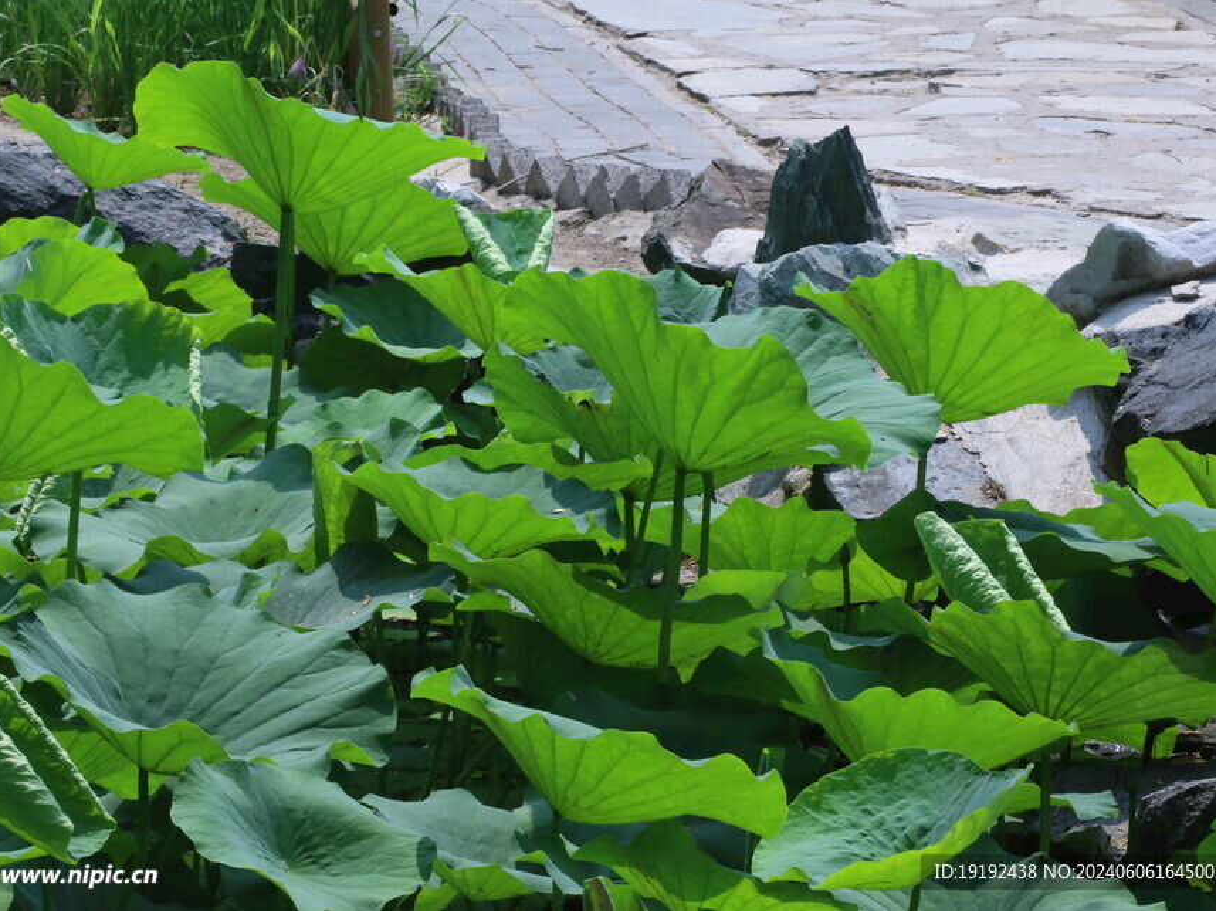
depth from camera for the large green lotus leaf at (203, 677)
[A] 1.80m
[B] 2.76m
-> [B]
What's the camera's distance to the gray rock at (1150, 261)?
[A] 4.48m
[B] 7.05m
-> [A]
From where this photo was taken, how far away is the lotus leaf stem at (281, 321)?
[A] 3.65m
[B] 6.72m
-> [A]
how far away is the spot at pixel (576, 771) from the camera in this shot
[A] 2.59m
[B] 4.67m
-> [A]
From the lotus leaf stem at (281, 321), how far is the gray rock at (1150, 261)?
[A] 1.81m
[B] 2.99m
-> [A]
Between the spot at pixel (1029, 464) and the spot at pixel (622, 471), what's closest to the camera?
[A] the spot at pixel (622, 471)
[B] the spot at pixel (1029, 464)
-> [A]
